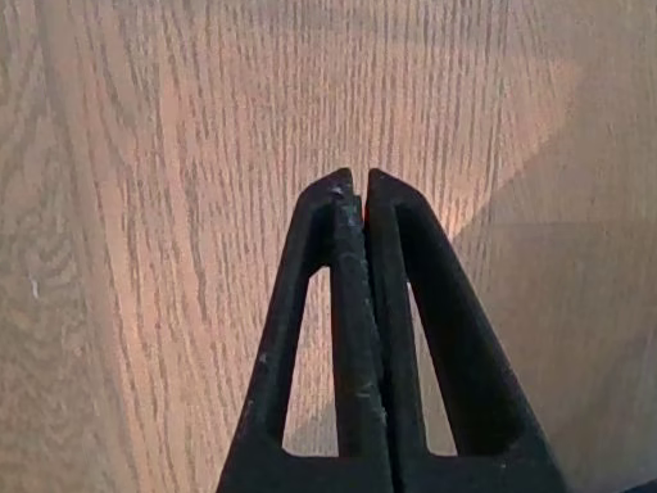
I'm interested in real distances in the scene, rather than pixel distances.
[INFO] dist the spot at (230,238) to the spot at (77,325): 113 mm.
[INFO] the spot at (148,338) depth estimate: 530 mm.
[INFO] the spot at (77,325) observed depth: 522 mm.
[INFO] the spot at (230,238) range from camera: 507 mm.
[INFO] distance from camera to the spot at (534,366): 555 mm.
